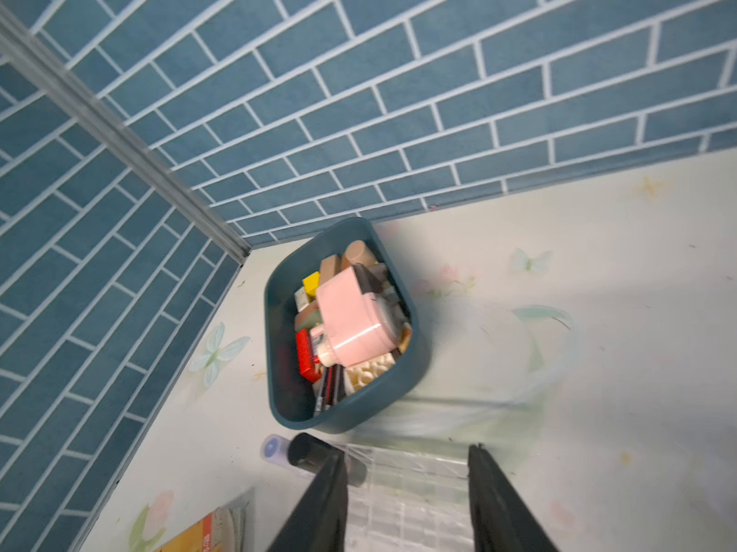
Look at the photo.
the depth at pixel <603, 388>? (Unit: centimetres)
Roughly 23.0 centimetres

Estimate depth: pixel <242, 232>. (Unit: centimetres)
Roughly 69.4 centimetres

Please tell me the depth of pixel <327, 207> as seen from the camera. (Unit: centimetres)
Roughly 56.5 centimetres

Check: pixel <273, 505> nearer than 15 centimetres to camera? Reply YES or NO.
NO

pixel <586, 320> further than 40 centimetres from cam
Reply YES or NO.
NO

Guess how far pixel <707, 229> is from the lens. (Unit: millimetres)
Roughly 263 millimetres

